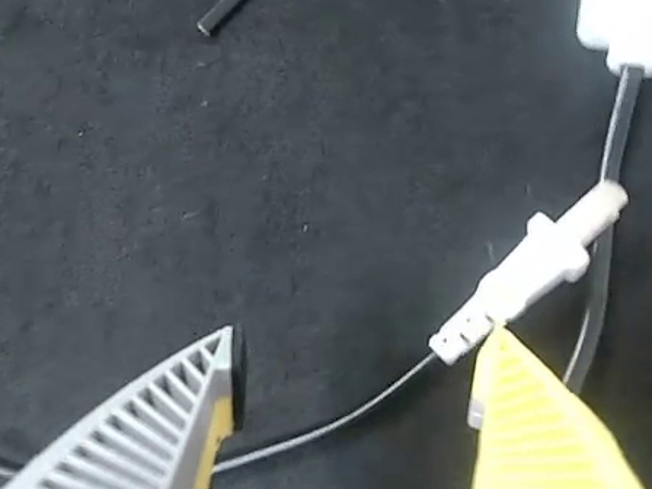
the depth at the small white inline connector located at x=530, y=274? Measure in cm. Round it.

approximately 15cm

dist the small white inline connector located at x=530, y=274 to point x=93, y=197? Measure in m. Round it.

approximately 0.12m

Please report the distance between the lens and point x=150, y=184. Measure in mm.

approximately 182mm

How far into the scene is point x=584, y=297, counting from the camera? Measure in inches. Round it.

approximately 6in

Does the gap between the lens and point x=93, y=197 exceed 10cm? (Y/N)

Y

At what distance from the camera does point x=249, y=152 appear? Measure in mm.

approximately 181mm

